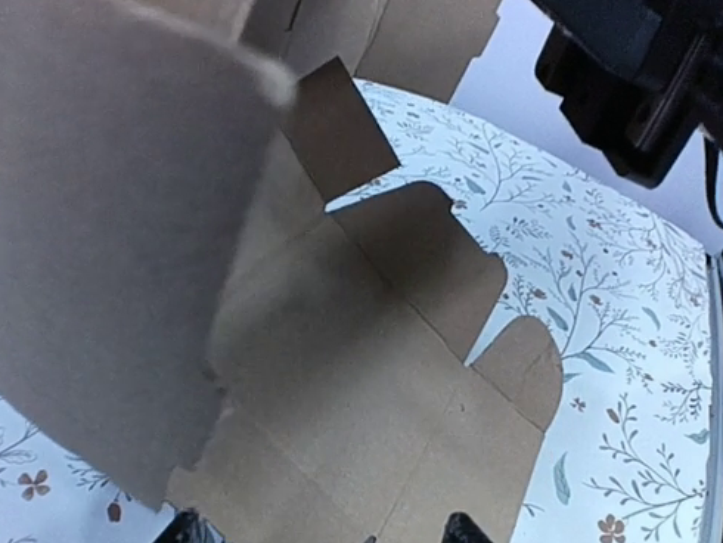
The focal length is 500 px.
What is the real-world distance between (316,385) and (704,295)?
0.430m

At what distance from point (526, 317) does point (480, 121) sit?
1.379 ft

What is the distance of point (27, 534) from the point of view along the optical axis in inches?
5.55

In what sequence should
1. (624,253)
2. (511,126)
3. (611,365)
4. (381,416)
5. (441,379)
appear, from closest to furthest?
1. (381,416)
2. (441,379)
3. (611,365)
4. (624,253)
5. (511,126)

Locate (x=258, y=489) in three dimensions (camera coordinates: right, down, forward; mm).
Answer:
(-36, 78, 166)

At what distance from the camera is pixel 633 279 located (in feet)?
1.334

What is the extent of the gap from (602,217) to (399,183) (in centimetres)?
23.7

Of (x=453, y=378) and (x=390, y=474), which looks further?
(x=453, y=378)

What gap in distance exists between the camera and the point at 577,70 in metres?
0.152

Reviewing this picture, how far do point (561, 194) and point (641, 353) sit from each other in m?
0.236

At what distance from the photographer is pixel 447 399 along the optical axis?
230mm

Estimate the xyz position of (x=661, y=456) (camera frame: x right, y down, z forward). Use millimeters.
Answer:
(181, 108, 250)

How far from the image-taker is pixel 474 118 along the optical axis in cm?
64.4

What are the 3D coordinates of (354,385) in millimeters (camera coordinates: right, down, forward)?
(-3, 49, 211)

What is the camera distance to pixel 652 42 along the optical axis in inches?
4.04

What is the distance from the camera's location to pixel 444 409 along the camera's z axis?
0.740ft

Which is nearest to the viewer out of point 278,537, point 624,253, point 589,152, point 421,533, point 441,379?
point 278,537

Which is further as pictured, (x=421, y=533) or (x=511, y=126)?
(x=511, y=126)

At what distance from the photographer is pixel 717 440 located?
0.272 m

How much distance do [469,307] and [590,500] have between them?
0.121 metres

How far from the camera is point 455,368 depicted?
0.804ft

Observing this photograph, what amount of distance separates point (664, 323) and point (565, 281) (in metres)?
0.098

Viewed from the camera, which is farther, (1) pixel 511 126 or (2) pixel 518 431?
(1) pixel 511 126
